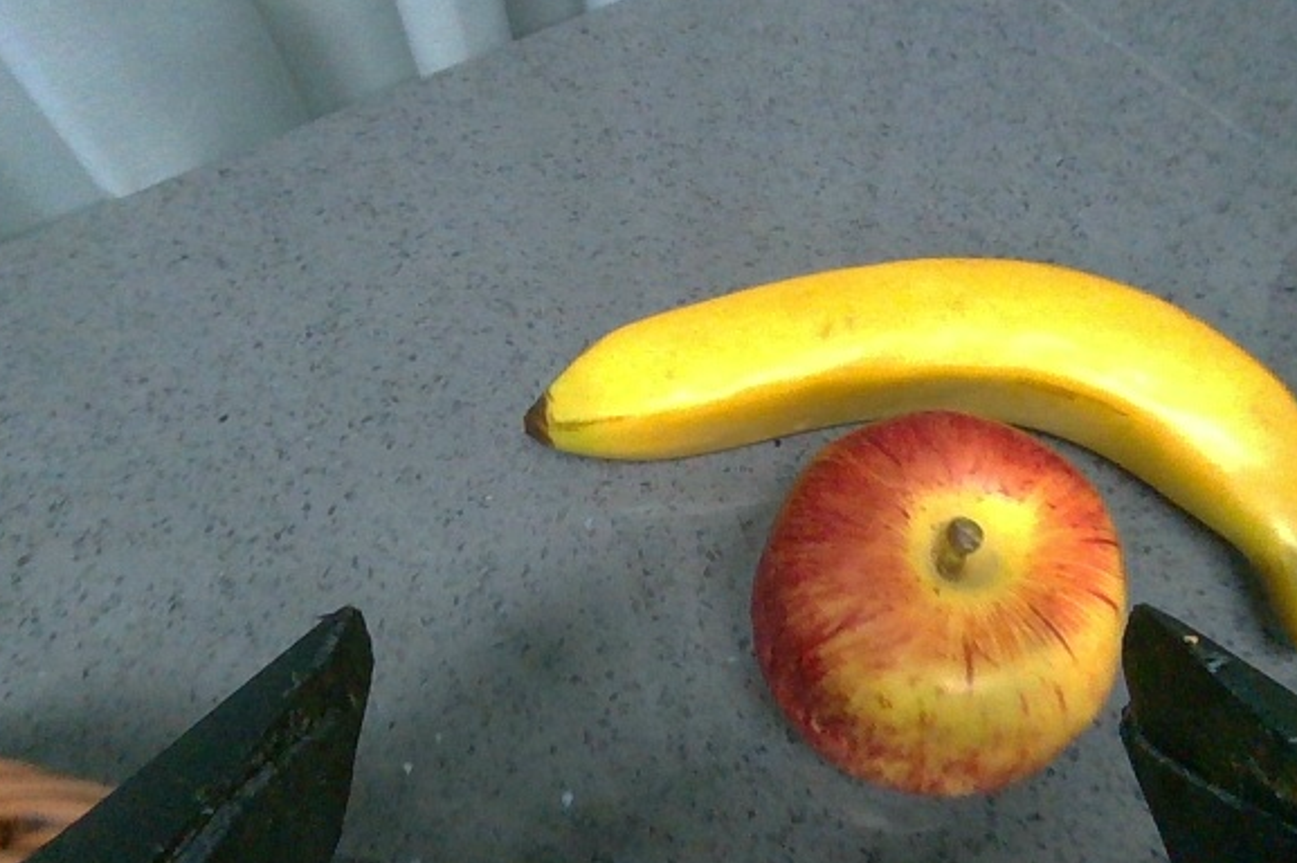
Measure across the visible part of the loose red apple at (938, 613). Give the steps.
Real size ≈ 6.9 cm
Edge pixels: (895, 787), (986, 422)
Size in pixels = √((986 − 895)² + (787 − 422)²) = 376 px
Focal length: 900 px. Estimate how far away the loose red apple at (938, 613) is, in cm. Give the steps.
Distance = focal length × real size / size in pixels = 900 × 6.9 / 376 = 16.5 cm
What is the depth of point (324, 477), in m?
0.244
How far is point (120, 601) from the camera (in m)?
0.229
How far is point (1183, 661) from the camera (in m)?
0.087
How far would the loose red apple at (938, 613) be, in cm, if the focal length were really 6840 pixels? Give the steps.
Distance = focal length × real size / size in pixels = 6840 × 6.9 / 376 = 125.5 cm
